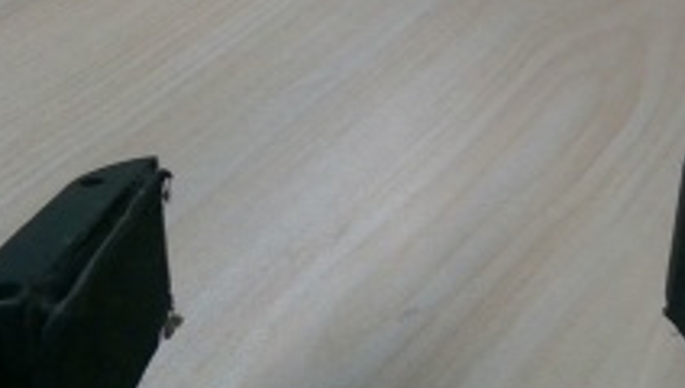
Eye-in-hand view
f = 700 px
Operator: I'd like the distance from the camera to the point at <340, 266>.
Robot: 144 mm
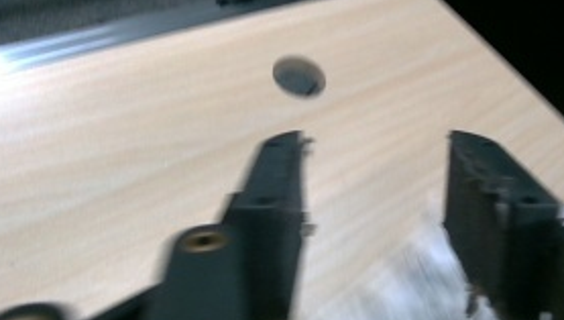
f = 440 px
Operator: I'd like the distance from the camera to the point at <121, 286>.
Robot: 272 mm
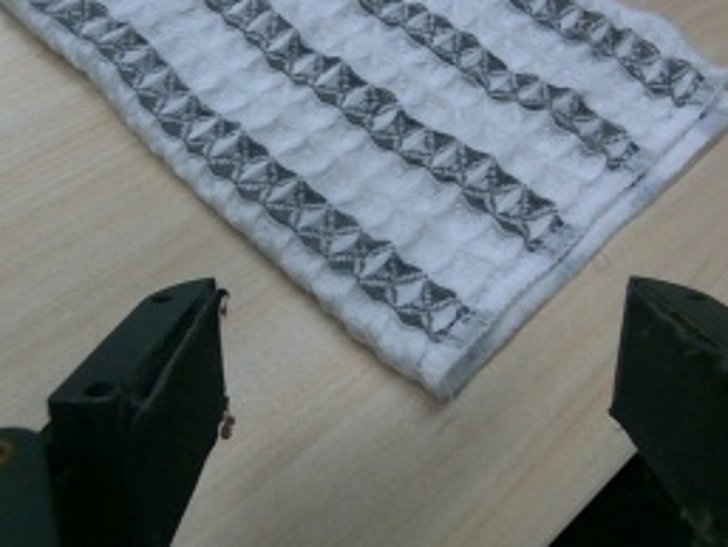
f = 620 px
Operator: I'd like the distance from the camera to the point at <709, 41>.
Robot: 186 mm
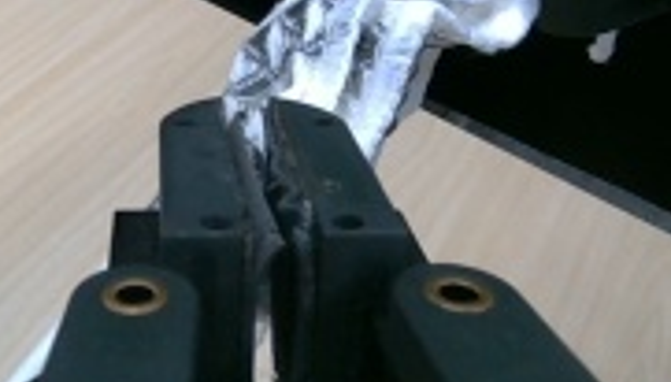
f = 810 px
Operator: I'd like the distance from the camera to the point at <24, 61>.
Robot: 539 mm
